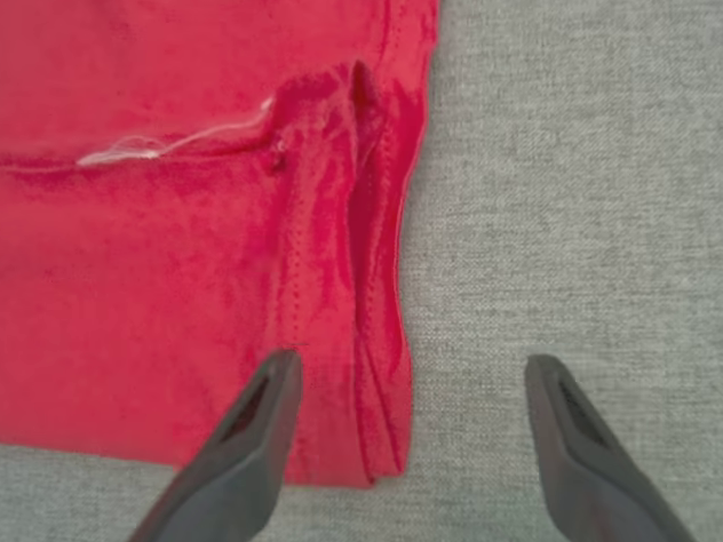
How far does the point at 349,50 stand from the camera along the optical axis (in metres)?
0.155

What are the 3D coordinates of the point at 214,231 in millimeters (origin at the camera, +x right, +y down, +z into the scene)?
(-37, -10, 148)

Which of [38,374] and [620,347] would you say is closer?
[620,347]

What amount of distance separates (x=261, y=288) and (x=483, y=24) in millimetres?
91

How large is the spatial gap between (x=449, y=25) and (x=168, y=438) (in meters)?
0.130

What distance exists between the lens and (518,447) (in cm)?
12.3

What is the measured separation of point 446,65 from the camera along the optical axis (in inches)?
5.98

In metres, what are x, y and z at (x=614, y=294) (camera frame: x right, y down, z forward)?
(0.058, 0.005, 0.126)

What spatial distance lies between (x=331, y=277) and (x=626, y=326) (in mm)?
67

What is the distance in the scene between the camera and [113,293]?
0.156 metres

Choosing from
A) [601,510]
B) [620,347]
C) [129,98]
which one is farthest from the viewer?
[129,98]

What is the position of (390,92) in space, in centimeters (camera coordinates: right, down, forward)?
(0.7, -4.3, 13.9)

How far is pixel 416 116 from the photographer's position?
0.452 feet

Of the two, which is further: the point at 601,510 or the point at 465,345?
the point at 465,345

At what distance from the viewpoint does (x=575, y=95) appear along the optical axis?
0.461 feet

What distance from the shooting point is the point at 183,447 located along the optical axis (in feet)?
0.444

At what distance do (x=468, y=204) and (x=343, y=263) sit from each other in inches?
1.46

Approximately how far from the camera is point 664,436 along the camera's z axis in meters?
0.116

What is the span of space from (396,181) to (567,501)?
0.081 m

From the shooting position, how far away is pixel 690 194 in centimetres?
12.7

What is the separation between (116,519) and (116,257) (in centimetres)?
7.0

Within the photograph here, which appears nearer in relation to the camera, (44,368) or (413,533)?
(413,533)

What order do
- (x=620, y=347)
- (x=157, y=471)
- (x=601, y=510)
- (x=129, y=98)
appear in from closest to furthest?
1. (x=601, y=510)
2. (x=620, y=347)
3. (x=157, y=471)
4. (x=129, y=98)
